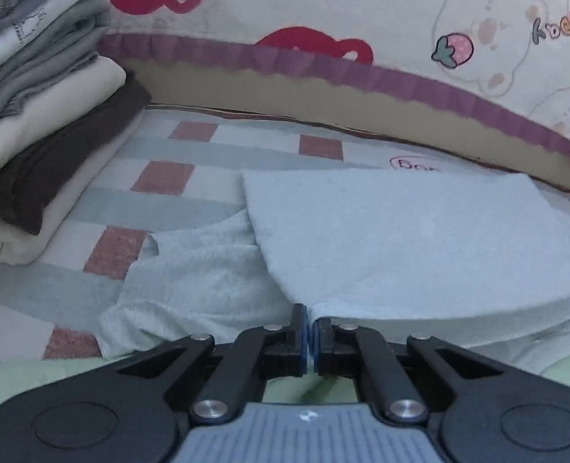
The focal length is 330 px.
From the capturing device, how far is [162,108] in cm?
58.4

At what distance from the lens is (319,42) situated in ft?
1.640

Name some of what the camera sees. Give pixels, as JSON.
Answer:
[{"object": "pale blue garment", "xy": [414, 235]}]

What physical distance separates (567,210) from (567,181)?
0.095 m

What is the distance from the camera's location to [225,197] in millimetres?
404

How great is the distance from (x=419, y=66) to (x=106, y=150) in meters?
0.521

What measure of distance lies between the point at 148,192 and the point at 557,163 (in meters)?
0.805

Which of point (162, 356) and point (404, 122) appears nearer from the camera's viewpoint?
point (162, 356)

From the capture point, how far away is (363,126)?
1.947ft

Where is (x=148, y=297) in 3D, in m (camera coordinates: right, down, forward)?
(-0.125, 0.060, 0.282)

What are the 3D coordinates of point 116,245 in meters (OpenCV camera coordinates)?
(-0.181, 0.014, 0.322)

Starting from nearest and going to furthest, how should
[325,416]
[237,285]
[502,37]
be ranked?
[325,416] → [237,285] → [502,37]

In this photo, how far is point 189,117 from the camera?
56.0 centimetres

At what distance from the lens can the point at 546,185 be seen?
586mm

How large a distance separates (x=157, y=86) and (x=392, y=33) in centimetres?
44.3

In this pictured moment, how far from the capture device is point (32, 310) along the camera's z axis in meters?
0.247

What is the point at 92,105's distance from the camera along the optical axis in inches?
13.30

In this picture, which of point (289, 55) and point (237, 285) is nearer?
point (237, 285)
